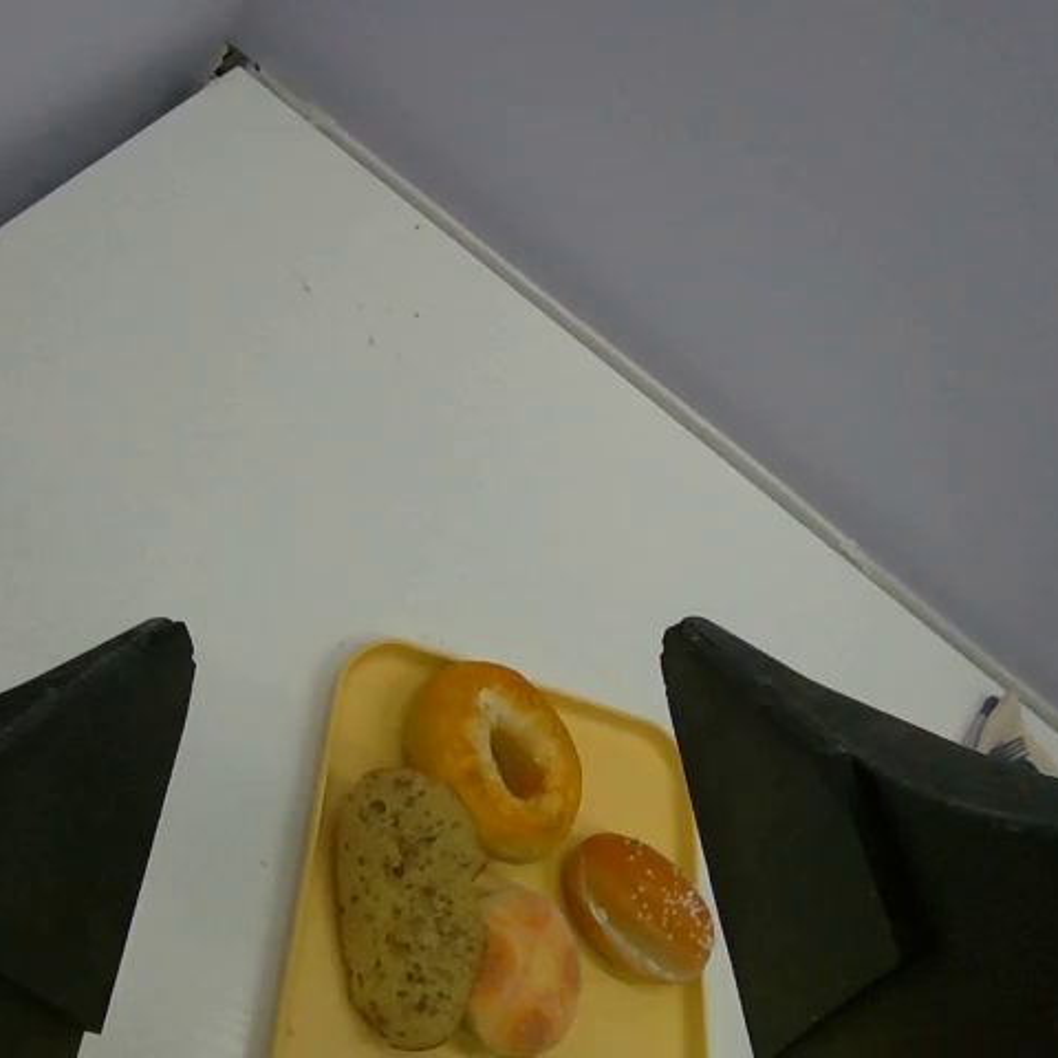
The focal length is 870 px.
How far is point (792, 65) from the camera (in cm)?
50.8
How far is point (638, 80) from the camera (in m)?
0.543
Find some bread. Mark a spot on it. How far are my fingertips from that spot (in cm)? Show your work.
Where the fingertips would meet: at (426, 635), depth ≈ 14.9 cm
Bread: at (413, 860), depth ≈ 35.9 cm
Forward = object depth - fingertip depth = 35.9 - 14.9 = 21.0 cm
Right of the fingertips ≈ -1.4 cm
Down from the fingertips ≈ 11.7 cm
Total distance = sqrt(forward^2 + right^2 + down^2) = sqrt(21.0^2 + (-1.4)^2 + 11.7^2) = 24.1 cm
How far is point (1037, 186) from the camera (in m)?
0.505
